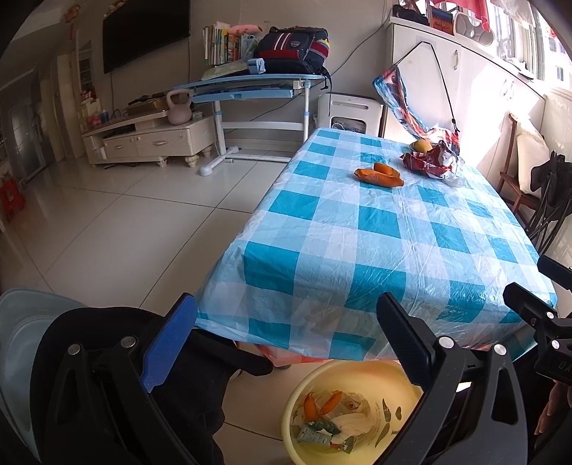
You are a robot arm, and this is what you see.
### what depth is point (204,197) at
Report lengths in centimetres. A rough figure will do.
Maybe 113 centimetres.

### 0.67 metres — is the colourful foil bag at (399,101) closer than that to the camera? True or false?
false

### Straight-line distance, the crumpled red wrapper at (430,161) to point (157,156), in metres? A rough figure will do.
Just about 1.66 metres.

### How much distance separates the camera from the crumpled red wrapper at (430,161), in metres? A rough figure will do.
Its depth is about 0.37 metres.

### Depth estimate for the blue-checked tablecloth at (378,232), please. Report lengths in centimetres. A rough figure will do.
It's roughly 25 centimetres from the lens.

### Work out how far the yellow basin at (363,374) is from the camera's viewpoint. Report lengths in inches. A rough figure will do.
Maybe 13 inches.

